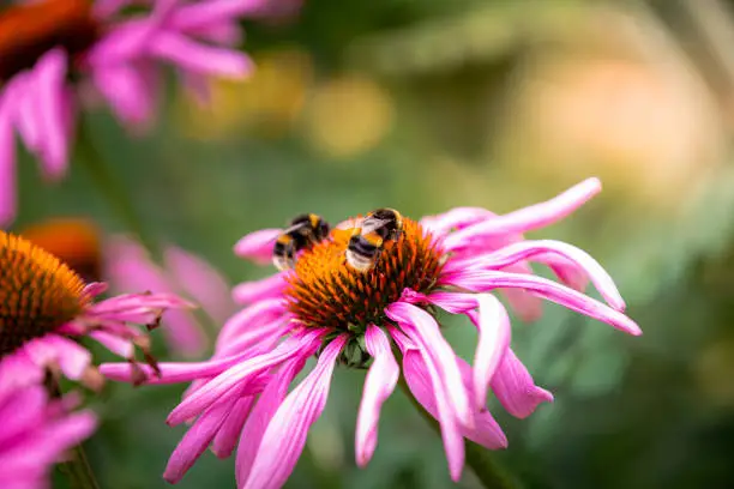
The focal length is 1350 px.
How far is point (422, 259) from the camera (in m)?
0.274
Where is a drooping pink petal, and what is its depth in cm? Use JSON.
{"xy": [545, 293], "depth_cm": 25.1}
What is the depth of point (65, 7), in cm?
39.7
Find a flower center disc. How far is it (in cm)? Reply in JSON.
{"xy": [358, 289], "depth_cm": 26.7}
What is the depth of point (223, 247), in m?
0.653
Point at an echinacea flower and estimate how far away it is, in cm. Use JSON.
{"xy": [142, 275], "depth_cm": 48.9}
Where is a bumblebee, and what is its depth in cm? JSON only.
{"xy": [373, 237], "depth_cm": 26.7}
